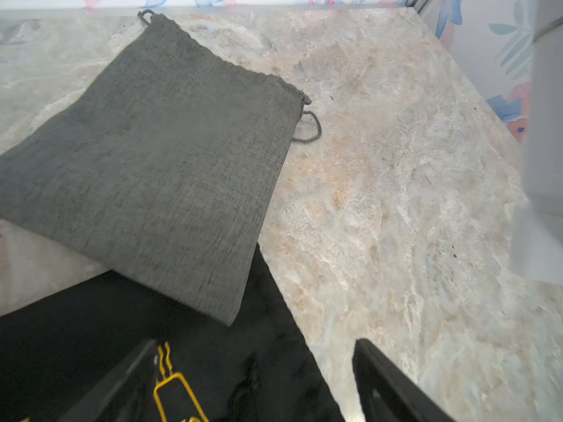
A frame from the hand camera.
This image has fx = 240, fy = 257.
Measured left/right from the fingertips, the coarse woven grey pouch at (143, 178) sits 93 millimeters to the left.
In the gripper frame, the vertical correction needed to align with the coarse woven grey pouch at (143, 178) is 26 millimeters up.
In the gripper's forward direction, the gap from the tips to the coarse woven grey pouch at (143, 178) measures 123 millimeters.
